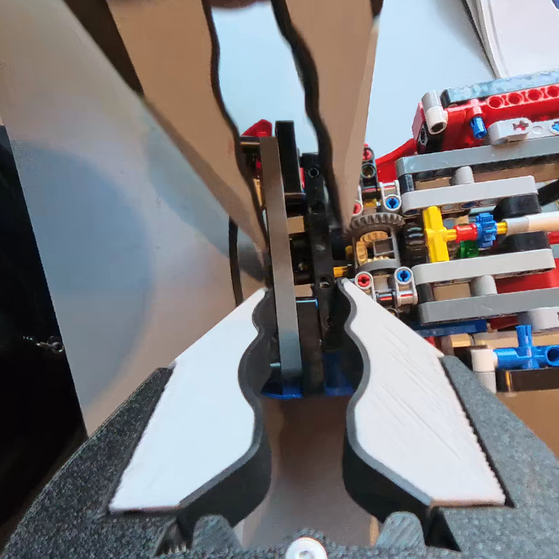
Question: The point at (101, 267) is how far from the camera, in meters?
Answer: 0.213 meters, roughly.

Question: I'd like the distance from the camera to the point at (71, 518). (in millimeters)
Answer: Looks like 58 millimeters.

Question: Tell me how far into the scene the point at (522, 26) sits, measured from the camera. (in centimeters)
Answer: Looks like 27.1 centimeters.

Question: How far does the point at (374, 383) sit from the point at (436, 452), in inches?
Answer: Estimated: 0.9 inches.

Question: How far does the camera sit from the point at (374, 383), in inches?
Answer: Close to 3.3 inches.

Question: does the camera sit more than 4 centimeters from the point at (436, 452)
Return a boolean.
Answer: true

